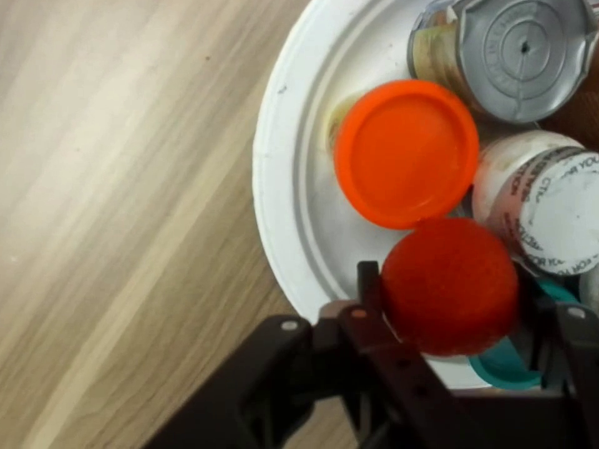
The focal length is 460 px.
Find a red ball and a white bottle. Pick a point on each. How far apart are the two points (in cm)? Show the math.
Red ball: pixel (450, 279), depth ≈ 13.6 cm
White bottle: pixel (553, 197), depth ≈ 13.7 cm
Difference across the image ≈ 3.9 cm
Depth difference = 13.7 - 13.6 = 0.1 cm
Distance = sqrt(difference across the image^2 + depth difference^2) = sqrt(3.9^2 + 0.1^2) = 3.9 cm
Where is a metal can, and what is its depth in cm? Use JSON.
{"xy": [503, 50], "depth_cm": 14.1}
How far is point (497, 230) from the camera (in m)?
0.153
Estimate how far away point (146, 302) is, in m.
0.215
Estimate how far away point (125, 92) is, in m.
0.186
